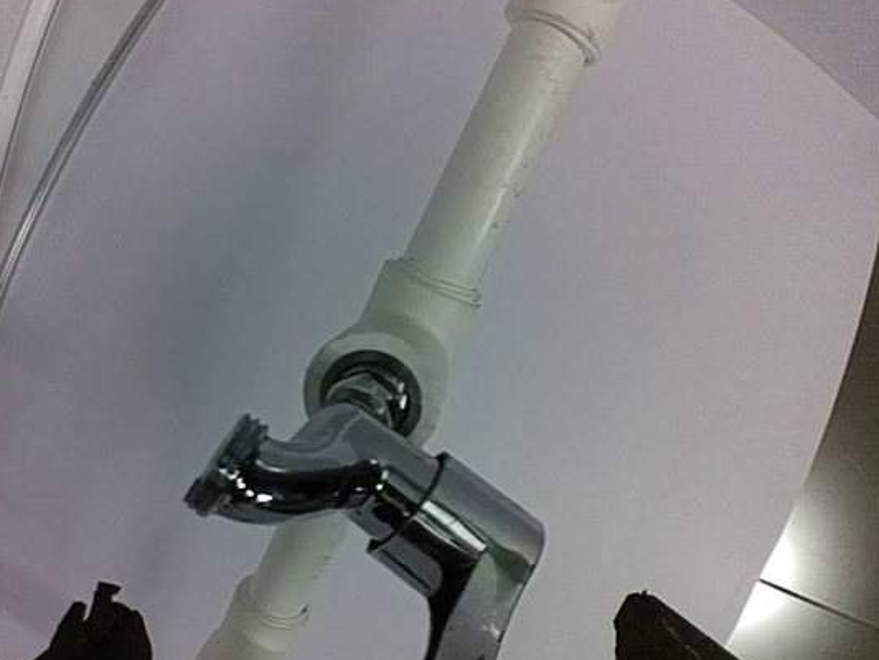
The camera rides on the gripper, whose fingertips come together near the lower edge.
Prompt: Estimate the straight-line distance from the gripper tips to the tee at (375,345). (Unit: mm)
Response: The straight-line distance between the gripper tips and the tee at (375,345) is 87 millimetres.

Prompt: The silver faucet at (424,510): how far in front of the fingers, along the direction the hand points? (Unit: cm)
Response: The silver faucet at (424,510) lies ahead of the gripper tips, along the gripper axis, by 3.0 centimetres.

